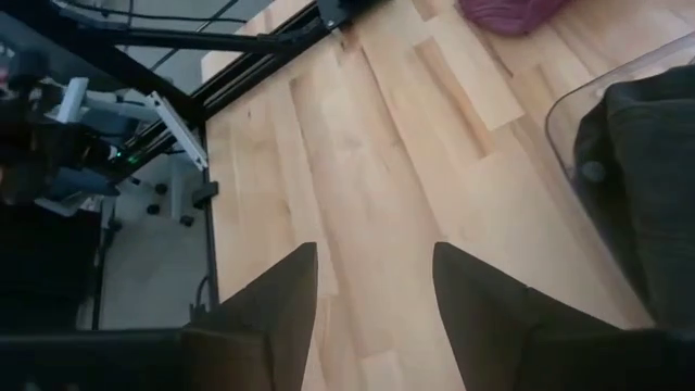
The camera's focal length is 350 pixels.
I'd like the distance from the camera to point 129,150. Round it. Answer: 77 centimeters.
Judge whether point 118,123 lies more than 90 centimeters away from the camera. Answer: Yes.
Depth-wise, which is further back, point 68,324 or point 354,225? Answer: Point 68,324.
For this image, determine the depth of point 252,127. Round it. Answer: 61 centimeters.
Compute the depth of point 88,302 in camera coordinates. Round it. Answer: 216 centimeters.
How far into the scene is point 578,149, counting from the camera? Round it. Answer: 27 centimeters.
